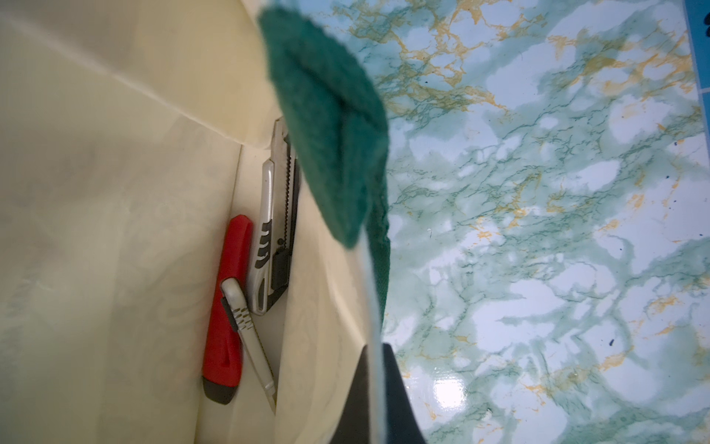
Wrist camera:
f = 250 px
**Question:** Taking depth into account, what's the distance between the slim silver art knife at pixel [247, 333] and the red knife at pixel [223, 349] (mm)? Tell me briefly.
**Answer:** About 35 mm.

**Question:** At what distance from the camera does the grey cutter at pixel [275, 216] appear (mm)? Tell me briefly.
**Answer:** Close to 206 mm.

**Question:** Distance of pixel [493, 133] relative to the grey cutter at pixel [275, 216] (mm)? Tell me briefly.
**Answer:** Approximately 217 mm.

